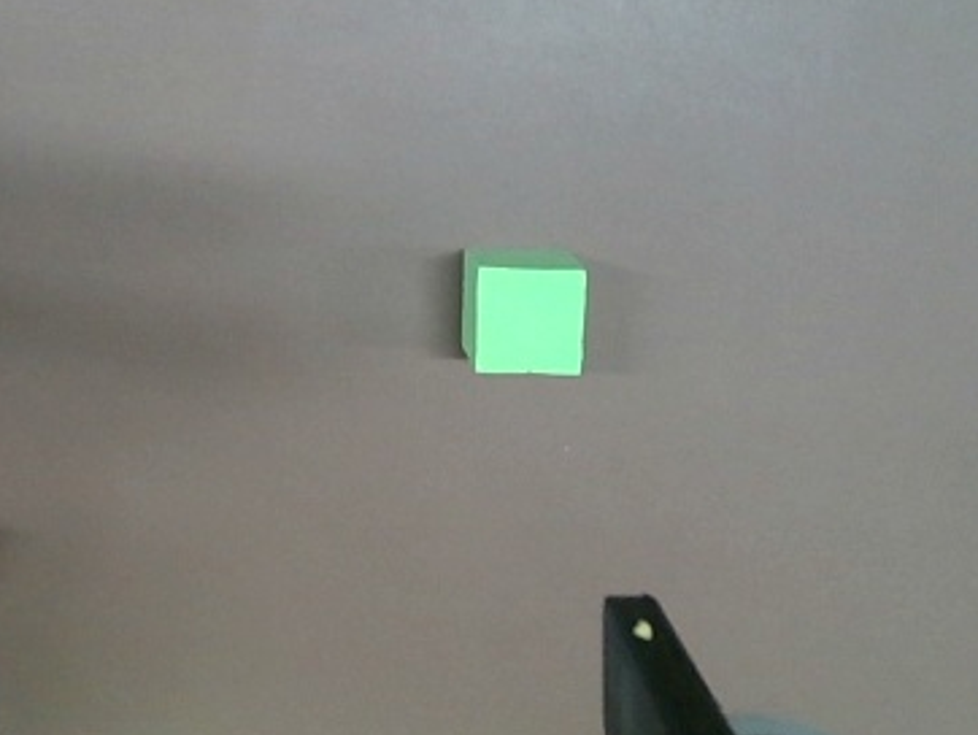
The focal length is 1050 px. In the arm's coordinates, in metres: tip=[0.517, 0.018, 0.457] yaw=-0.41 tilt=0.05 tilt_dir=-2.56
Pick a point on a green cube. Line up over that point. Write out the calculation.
Green cube: pixel (520, 293)
Going straight down, the gripper lands at: (364, 207)
Gap right in the image ~ 0.085 m
Gap up in the image ~ -0.039 m
Image right, in the arm's axes = (cos(yaw), sin(yaw)) = (cos(-0.41), sin(-0.41)) = (0.917, -0.399)
Image up, in the arm's axes = (-sin(yaw), cos(yaw)) = (0.399, 0.917)
Move = gap right * image right + gap up * image up = 0.085 * (0.917, -0.399) + (-0.039) * (0.399, 0.917) = (0.062, -0.070) m
Goal = tip + move = (0.517, 0.018) + (0.062, -0.070) = (0.579, -0.052) m
Length of the move = sqrt(0.062**2 + (-0.070)**2) = 0.094 m
Lined up before moving (within 0.02 m)? 0.094 >= 0.02, so no
